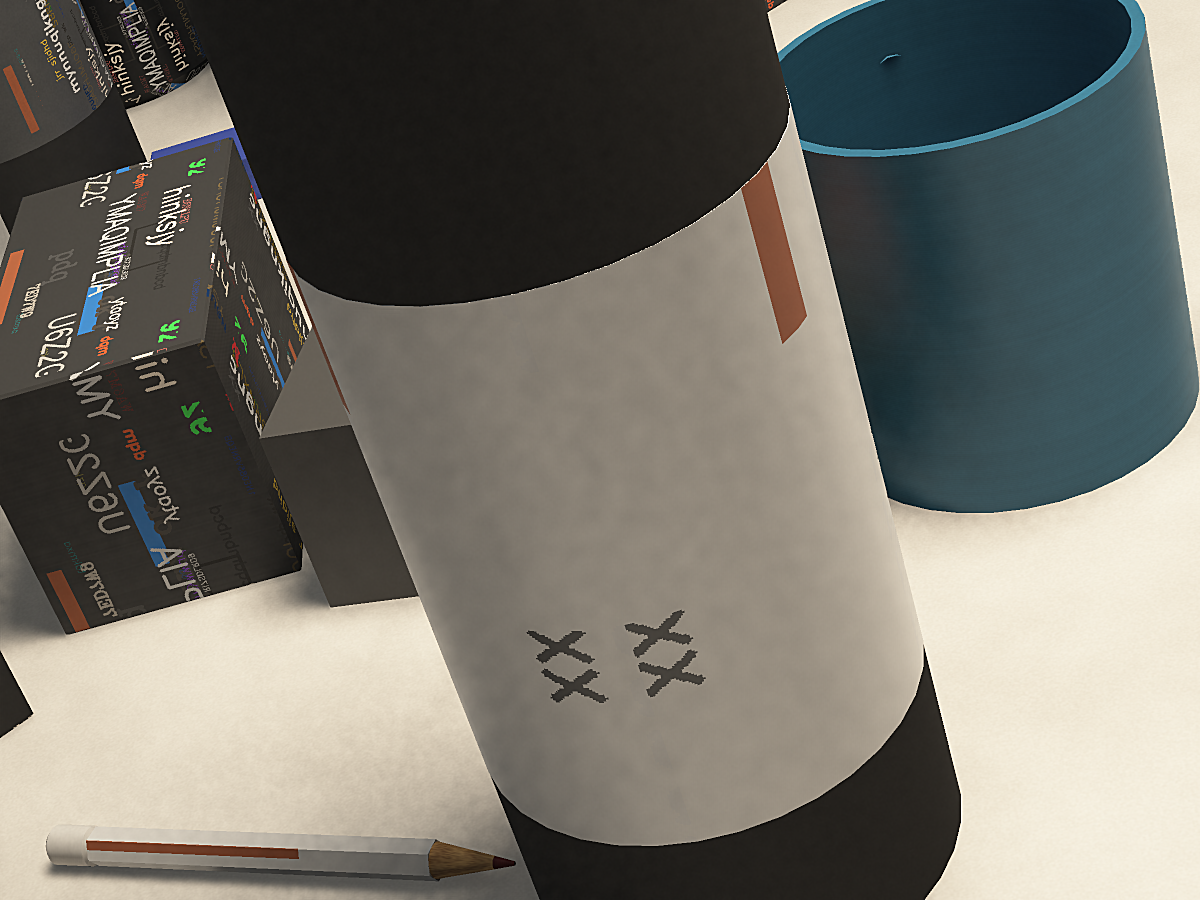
<question>In this picture, how far from the camera is the spot at pixel [1014, 202], in metres?</question>
<answer>0.480</answer>
<question>At what distance from the camera does the pencil @ [266, 853] appear, in metres?</question>
<answer>0.482</answer>
<question>Say which is more distant from the camera: the spot at pixel [726, 804] or the mug @ [999, 242].</question>
<answer>mug @ [999, 242]</answer>
